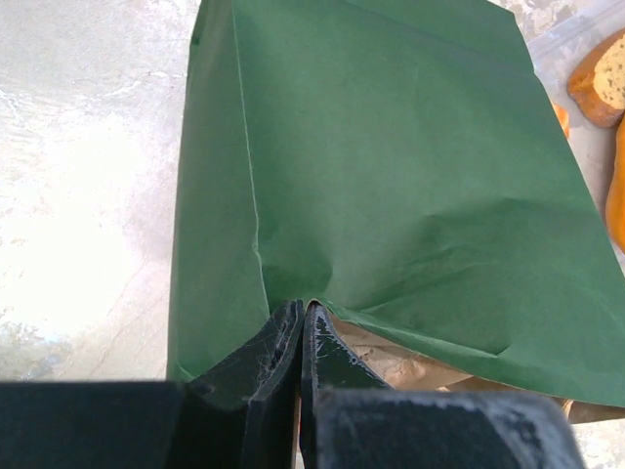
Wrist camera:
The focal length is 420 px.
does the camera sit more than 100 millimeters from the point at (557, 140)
yes
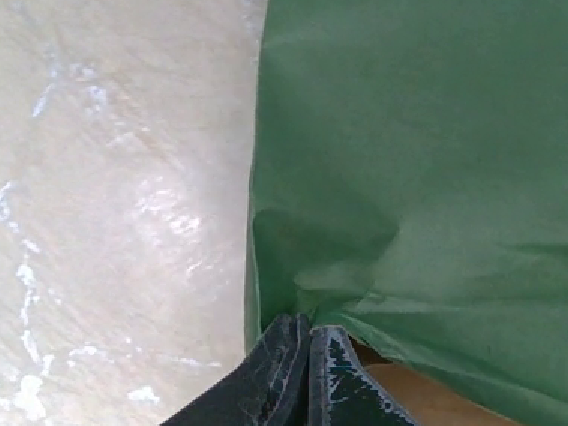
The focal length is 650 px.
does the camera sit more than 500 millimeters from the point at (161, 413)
no
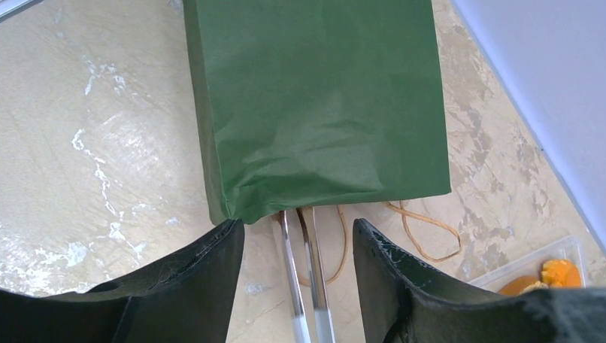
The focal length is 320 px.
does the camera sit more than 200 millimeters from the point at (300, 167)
yes
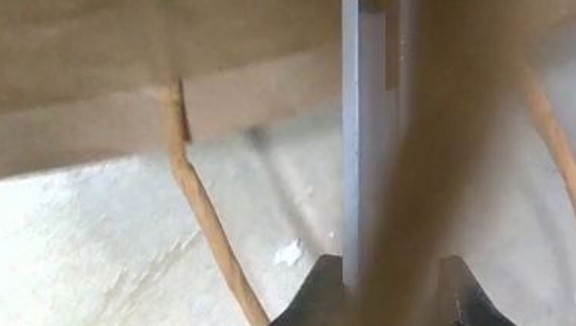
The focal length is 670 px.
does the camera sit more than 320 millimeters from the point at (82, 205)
no
